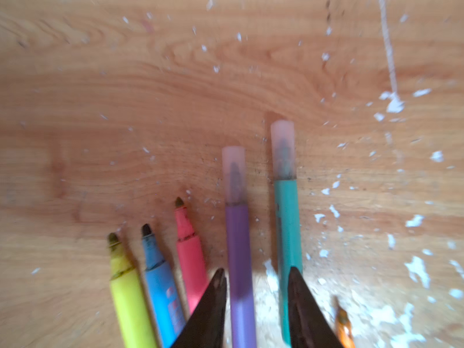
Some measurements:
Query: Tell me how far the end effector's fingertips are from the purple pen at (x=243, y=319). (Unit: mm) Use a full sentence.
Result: From the fingertips, the distance to the purple pen at (x=243, y=319) comes to 46 millimeters.
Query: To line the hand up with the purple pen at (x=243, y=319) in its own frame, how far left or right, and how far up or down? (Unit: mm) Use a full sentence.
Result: To line the gripper up with the purple pen at (x=243, y=319) in its own frame, it should move 5 millimeters left and 45 millimeters down.
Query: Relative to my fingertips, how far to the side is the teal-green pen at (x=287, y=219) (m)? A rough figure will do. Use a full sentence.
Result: Measured left/right from the fingertips, the teal-green pen at (x=287, y=219) sits 0.02 meters right.
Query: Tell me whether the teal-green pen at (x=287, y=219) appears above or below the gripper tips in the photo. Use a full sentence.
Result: In the photo, the teal-green pen at (x=287, y=219) is above the gripper tips.
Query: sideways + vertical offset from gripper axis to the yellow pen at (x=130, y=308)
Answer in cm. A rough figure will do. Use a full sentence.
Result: To center the yellow pen at (x=130, y=308) on the tool axis, the gripper moves 8 centimeters left and 4 centimeters down.
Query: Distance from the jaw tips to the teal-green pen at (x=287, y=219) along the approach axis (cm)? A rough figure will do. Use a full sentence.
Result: Along the gripper's pointing direction, the teal-green pen at (x=287, y=219) lies ahead of the fingertips by 3 centimeters.
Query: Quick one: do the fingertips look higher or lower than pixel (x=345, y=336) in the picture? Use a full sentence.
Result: In the picture, the fingertips appear higher than pixel (x=345, y=336).
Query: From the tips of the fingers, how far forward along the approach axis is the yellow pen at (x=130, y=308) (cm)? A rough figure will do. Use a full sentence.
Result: Ignoring sideways offset, the yellow pen at (x=130, y=308) is ahead of the fingertips along the tool axis by 1 centimeter.
